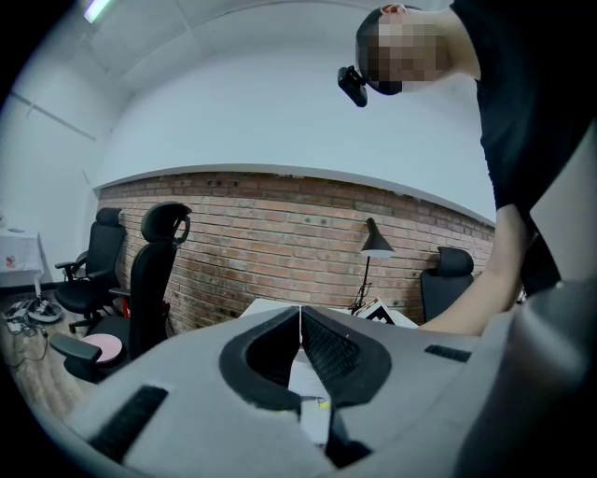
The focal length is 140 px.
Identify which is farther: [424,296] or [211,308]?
[211,308]

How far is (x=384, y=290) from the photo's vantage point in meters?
0.71

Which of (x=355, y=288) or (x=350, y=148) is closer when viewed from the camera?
(x=350, y=148)

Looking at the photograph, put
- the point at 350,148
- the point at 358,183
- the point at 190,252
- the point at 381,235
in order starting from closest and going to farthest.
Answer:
the point at 381,235
the point at 350,148
the point at 358,183
the point at 190,252

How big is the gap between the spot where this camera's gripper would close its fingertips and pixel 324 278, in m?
0.65

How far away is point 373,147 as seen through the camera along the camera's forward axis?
618mm

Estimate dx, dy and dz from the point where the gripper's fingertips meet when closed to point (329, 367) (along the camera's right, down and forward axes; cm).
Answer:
(1.1, 2.5, -4.4)

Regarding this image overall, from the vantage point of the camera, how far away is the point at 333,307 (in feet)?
2.33

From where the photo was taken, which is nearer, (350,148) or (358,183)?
(350,148)

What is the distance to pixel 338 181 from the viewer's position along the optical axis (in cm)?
75.8

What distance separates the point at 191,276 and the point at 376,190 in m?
1.25

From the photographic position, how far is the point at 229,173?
785 millimetres

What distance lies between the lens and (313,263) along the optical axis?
2.403 ft

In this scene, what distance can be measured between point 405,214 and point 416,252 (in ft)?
0.81

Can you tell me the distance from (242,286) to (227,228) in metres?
0.34

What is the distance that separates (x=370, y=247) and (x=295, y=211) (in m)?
0.43

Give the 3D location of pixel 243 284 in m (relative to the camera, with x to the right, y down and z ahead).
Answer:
(-0.307, 0.263, 0.736)

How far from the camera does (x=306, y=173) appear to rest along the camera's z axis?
68.0 centimetres

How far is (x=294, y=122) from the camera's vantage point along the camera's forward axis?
0.64m

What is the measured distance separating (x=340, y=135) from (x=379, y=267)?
74.5 cm

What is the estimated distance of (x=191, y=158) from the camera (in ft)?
2.13

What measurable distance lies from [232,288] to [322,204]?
69.0 cm

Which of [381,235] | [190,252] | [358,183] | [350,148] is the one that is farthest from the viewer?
[190,252]

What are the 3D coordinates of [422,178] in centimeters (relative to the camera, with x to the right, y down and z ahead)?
(68.5, -32.6, 60.1)

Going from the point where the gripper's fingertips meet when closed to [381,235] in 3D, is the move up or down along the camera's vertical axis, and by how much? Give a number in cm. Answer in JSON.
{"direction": "up", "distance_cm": 6.1}

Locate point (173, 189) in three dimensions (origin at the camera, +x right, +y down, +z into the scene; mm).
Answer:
(-912, -354, 798)

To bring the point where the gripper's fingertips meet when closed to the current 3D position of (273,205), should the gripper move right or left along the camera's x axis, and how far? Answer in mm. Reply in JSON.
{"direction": "left", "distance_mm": 147}
